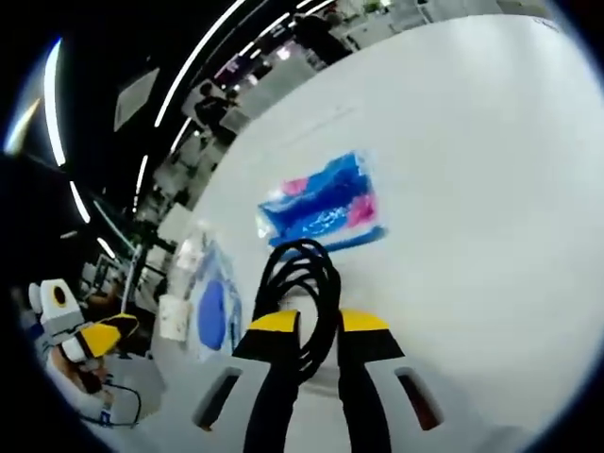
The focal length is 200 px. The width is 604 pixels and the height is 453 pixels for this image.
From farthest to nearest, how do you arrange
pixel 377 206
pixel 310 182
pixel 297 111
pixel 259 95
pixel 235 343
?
1. pixel 259 95
2. pixel 297 111
3. pixel 310 182
4. pixel 235 343
5. pixel 377 206

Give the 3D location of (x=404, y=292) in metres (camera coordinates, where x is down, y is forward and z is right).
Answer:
(0.048, 0.119, 0.062)

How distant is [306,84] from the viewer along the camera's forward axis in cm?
69.0

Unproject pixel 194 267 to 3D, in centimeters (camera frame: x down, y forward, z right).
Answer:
(9.4, 33.9, -23.4)

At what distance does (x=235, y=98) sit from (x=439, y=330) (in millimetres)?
3185

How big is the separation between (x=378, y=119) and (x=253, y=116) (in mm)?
985

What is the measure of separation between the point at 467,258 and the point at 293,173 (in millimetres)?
262

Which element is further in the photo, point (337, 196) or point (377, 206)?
point (337, 196)

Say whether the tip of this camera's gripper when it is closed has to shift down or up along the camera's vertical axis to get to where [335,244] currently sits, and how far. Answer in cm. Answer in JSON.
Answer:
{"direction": "up", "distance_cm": 3.4}

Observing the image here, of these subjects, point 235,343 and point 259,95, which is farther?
point 259,95

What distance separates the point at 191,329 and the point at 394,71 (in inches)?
24.92

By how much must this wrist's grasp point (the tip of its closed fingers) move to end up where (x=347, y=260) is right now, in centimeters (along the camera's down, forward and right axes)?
(-2.2, 3.5, 1.8)

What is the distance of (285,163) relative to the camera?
13.50 inches

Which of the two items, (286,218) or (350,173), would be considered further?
(286,218)

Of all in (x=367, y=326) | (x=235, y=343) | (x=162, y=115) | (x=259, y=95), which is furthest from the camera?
(x=162, y=115)

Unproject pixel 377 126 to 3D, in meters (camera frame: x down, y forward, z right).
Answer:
(-0.122, 0.232, 0.085)

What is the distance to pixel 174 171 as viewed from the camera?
369.9cm

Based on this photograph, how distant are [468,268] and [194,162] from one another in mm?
4836

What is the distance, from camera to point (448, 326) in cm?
8.7

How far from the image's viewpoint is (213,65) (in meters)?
2.627

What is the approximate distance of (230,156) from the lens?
2.539 feet

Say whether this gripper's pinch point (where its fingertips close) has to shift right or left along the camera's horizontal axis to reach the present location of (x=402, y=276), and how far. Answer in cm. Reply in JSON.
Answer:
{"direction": "right", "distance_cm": 5.1}

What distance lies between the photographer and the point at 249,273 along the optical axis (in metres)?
0.241

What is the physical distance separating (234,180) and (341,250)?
0.436 metres

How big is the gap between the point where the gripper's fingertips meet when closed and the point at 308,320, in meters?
0.042

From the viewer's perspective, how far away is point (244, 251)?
0.276 meters

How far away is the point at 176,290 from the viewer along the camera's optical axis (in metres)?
0.424
